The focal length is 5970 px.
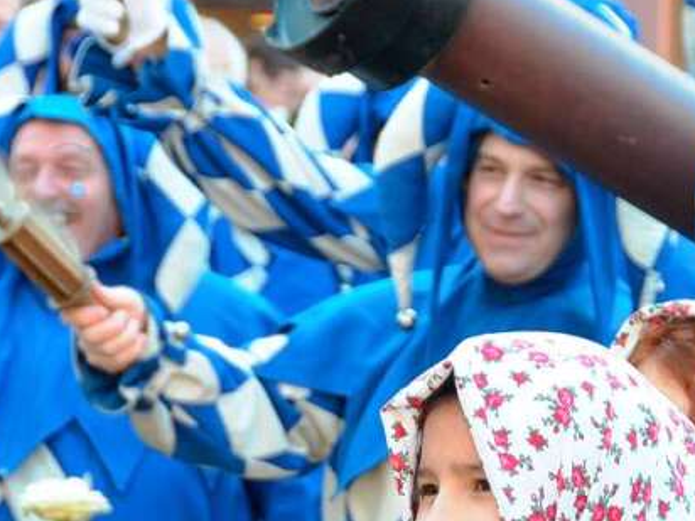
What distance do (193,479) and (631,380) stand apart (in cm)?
522

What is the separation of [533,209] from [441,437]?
11.5ft

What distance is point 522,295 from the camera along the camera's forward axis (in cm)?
938

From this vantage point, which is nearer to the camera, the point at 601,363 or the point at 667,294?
the point at 601,363

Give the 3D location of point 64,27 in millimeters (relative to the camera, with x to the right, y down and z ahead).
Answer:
(-565, -465, 11970)

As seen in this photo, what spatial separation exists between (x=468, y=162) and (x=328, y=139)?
2.78 meters

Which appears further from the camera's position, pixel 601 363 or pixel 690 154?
pixel 690 154

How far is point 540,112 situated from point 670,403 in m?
2.69

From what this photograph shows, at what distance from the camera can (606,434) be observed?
5672 millimetres

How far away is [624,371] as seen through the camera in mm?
5839

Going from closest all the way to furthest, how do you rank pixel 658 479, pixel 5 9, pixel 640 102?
pixel 658 479, pixel 640 102, pixel 5 9

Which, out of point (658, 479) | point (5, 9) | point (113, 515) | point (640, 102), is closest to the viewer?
point (658, 479)

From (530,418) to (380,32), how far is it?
302 centimetres

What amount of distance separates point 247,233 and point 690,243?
2.59m

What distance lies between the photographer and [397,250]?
9.80m

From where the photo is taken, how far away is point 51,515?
32.3 ft

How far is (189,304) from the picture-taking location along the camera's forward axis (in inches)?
438

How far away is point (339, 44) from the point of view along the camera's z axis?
877cm

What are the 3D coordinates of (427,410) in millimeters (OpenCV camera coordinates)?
(79, 147, 5860)

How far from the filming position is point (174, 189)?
442 inches

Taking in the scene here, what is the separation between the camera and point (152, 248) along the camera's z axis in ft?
36.9

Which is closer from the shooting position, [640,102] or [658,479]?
[658,479]

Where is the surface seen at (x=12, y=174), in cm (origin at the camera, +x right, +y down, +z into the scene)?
(-63, -16, 1126)
